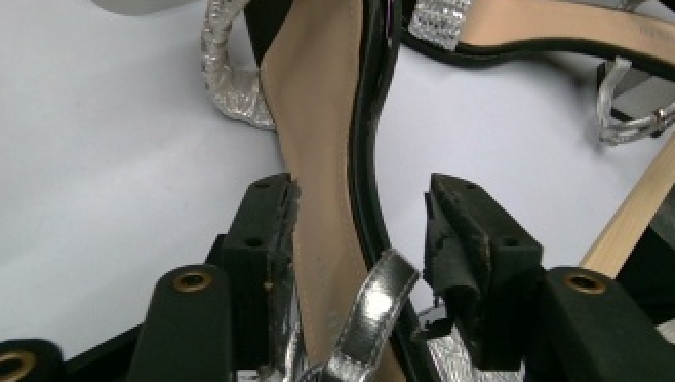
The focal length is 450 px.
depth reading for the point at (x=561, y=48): 29 centimetres.
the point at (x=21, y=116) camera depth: 18 centimetres.
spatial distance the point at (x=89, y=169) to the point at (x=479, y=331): 16 centimetres.
